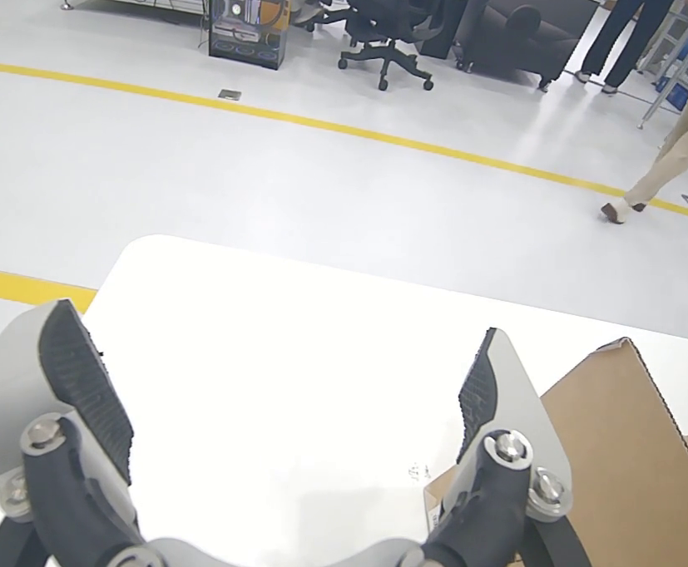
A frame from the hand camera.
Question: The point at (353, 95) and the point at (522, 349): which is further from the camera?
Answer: point at (353, 95)

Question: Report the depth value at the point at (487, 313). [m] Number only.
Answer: 0.6

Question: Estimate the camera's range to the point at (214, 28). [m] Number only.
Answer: 2.5

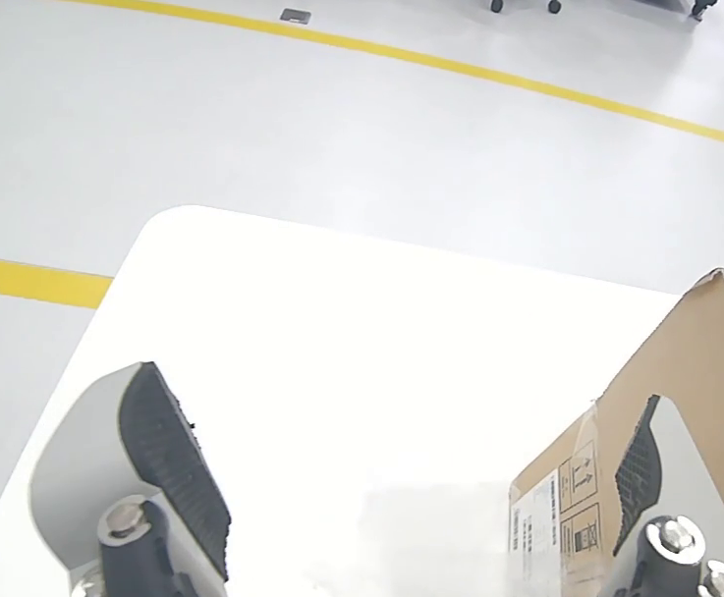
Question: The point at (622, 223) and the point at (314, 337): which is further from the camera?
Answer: point at (622, 223)

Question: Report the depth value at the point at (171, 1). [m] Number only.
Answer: 2.2

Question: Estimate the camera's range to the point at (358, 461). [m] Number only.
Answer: 0.4

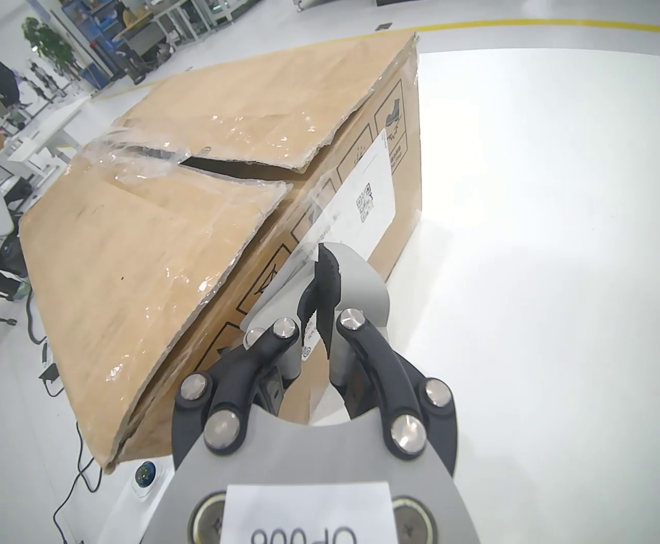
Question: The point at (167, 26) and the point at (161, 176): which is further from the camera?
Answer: point at (167, 26)

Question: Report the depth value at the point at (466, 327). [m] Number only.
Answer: 0.2

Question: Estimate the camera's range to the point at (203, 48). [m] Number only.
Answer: 3.3

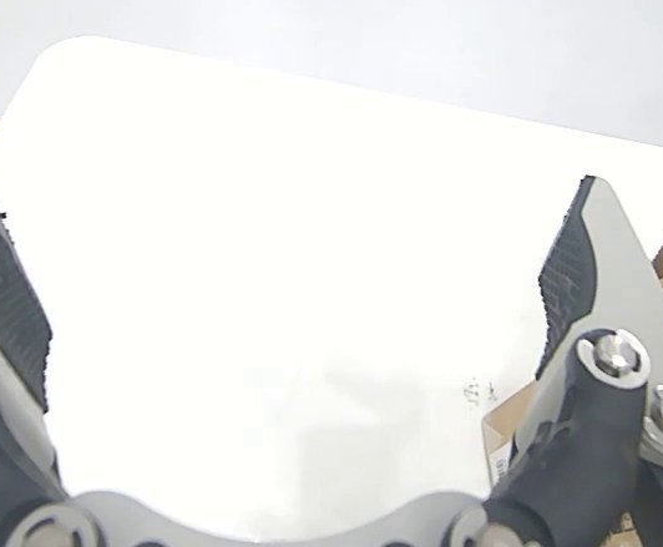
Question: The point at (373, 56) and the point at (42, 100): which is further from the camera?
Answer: point at (373, 56)

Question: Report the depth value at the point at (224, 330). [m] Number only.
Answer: 0.4

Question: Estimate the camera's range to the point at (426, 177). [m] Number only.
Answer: 0.5

